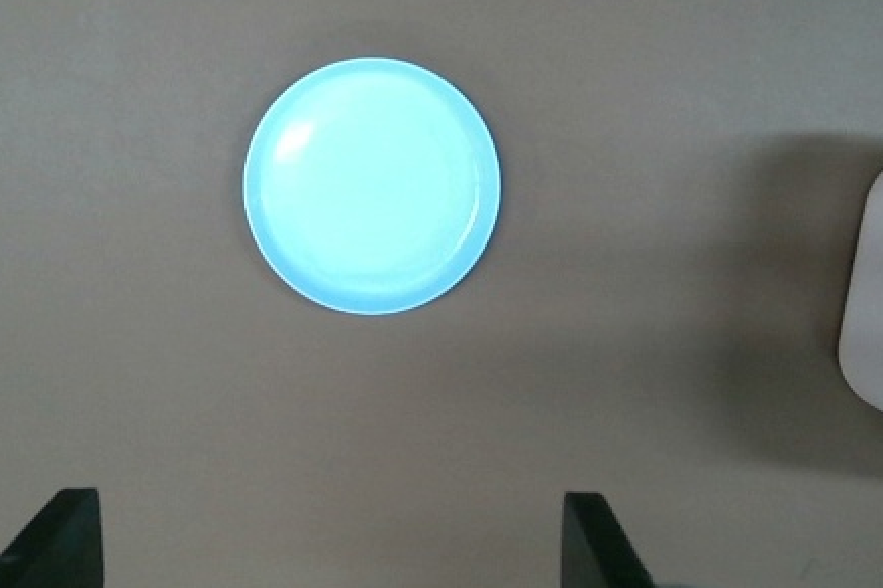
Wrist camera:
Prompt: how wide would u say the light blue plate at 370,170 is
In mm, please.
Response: 185 mm.

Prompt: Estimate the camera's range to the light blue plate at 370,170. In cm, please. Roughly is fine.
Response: 58 cm.

